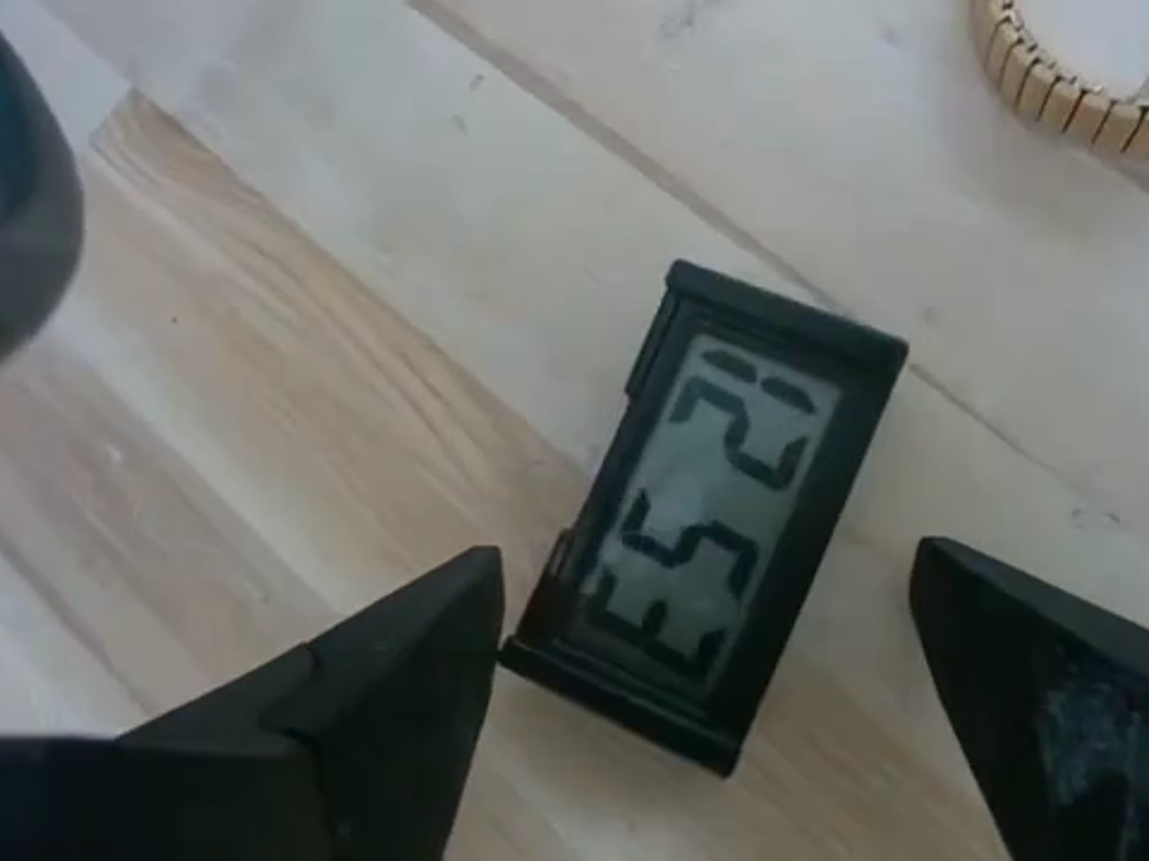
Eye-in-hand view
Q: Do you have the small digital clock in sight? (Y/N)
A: Y
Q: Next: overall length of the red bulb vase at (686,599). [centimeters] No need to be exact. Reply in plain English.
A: This image doesn't seem to have a red bulb vase in it.
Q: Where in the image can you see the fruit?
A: The camera can't see the fruit from here.
